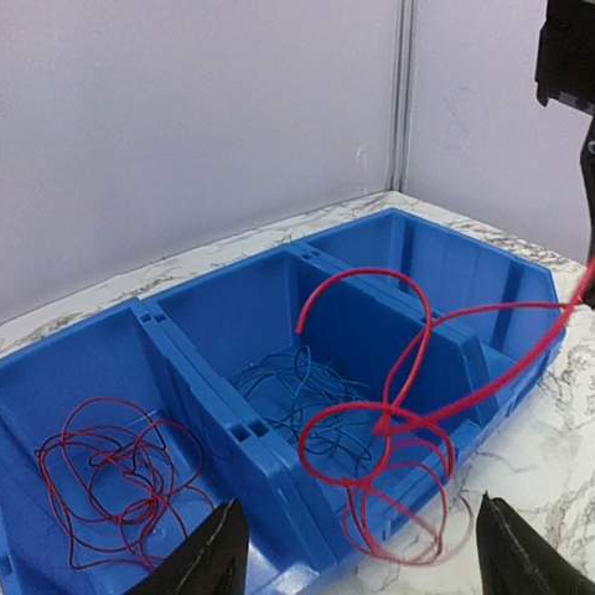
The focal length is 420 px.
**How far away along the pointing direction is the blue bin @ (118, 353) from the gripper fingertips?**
About 189 mm.

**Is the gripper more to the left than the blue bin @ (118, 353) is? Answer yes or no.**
No.

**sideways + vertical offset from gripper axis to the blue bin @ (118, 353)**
192 mm left, 70 mm down.

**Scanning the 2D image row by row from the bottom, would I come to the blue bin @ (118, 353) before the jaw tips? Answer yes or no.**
No.

